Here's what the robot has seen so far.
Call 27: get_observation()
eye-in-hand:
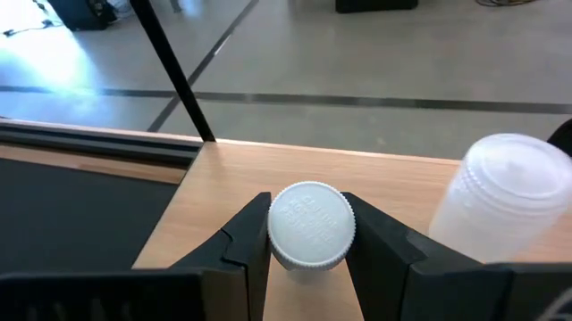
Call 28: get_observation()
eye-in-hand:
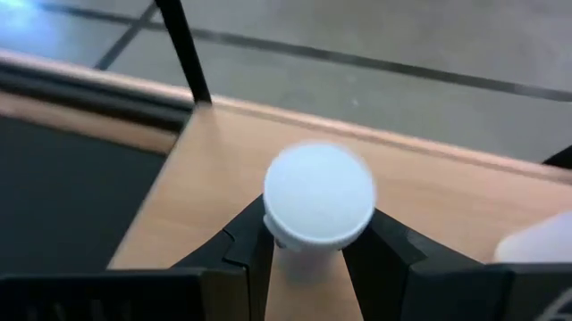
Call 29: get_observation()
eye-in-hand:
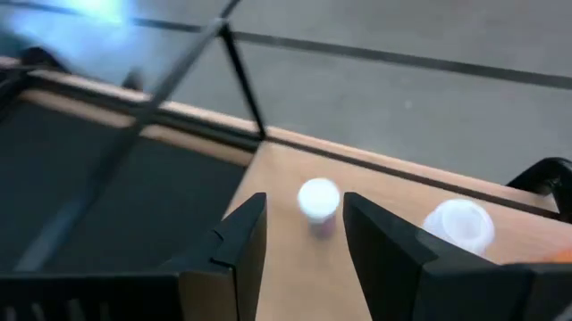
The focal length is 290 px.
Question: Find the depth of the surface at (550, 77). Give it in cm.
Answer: 129.3

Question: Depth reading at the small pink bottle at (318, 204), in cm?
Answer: 18.5

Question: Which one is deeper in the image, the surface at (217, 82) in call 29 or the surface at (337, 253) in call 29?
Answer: surface at (217, 82) in call 29

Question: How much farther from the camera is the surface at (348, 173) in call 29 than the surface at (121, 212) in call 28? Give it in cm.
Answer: 8.0

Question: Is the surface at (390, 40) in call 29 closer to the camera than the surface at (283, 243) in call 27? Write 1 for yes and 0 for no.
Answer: 0

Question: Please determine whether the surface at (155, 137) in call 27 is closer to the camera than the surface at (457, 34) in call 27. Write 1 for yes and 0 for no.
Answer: 1

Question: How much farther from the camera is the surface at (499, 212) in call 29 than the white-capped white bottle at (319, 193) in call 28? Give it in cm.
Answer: 14.8

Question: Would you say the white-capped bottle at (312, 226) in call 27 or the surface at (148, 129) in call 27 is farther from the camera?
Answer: surface at (148, 129) in call 27

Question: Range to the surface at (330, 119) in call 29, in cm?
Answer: 137.7

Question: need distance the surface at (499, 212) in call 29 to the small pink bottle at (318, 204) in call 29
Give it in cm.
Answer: 15.0

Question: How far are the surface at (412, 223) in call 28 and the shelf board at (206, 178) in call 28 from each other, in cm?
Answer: 9.7

